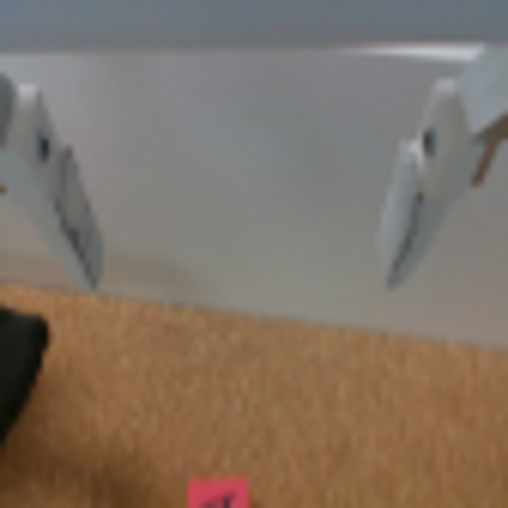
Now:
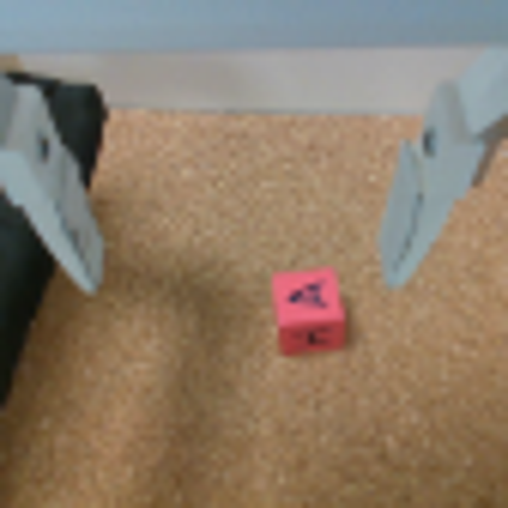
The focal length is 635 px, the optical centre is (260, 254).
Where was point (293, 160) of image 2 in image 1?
[222, 356]
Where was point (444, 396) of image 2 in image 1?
out of view
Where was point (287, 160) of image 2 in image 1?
[216, 355]
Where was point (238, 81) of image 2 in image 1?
[179, 280]
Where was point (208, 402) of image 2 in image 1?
out of view
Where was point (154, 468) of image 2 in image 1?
out of view
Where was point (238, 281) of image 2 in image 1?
[157, 477]
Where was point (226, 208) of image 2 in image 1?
[155, 400]
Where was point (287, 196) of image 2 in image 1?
[212, 392]
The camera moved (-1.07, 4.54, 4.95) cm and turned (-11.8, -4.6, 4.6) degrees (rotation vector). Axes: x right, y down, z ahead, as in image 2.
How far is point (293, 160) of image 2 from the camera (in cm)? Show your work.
In image 1: (222, 356)
Lens distortion: small
With the camera's turn undone = (222, 356) rotated by (11.8, 4.6, -4.6) degrees = (276, 225)
Disparity in y = 225 − 160 = 65 px
Pixels from centre = 225 − 254 = -29 px
Depth = (focal length × move down − pixels from centre × move ahead) ÷ disparity = (635 × 4.54 − (-29) × 4.95) ÷ 65 = (2882.9 − (-143.55)) ÷ 65 = 3026.45 ÷ 65 = 46.6 cm
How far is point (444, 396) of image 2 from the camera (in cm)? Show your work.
In image 1: out of view, so can't triangulate
Depth ≈ 34.9 cm
